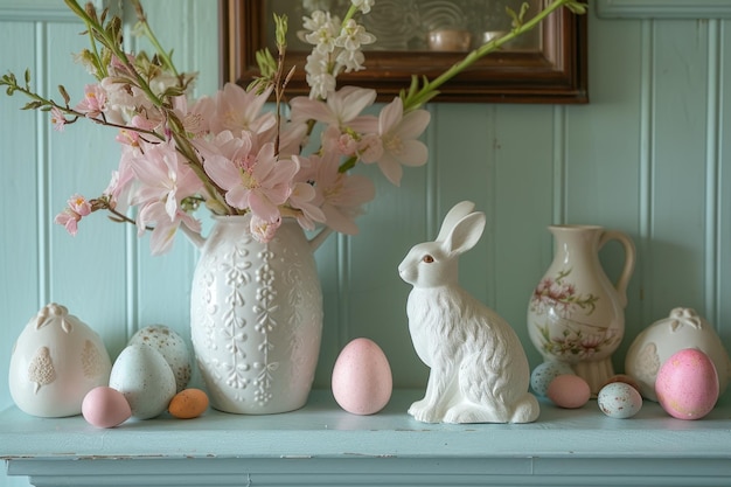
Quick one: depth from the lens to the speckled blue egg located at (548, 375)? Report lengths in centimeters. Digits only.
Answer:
118
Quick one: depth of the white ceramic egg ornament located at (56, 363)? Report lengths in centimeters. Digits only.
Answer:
112
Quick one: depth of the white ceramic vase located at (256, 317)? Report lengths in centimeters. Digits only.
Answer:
111
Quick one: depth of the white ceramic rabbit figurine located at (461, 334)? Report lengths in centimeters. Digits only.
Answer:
110
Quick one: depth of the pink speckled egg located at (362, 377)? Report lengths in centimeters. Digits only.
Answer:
111
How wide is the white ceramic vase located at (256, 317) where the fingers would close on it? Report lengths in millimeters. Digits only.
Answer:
110
